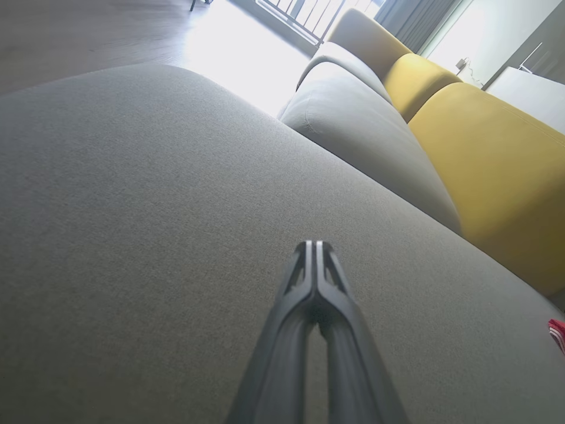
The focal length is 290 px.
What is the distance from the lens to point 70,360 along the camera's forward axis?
154mm

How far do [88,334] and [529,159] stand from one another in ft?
3.19

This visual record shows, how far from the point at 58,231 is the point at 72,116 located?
131mm

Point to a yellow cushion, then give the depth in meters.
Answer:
(513, 194), 0.695 meters

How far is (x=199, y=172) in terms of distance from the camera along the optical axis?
0.27 meters

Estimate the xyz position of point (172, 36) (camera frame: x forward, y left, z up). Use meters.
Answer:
(1.502, 0.571, 0.913)

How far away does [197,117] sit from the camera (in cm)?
34.6

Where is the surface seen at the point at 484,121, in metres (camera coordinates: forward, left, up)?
(0.950, -0.733, 0.331)

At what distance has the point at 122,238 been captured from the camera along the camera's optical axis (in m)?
0.20

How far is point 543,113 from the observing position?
109.8 centimetres

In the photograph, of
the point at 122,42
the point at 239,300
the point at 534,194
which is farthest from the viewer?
the point at 122,42

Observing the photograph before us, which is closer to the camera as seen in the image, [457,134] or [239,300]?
[239,300]

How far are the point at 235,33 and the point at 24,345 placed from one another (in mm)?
2450

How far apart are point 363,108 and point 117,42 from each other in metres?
1.04

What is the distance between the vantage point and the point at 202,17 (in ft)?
6.46

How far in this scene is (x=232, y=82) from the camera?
4.860 feet

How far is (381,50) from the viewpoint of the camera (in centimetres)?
223.4

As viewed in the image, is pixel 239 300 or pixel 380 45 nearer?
pixel 239 300
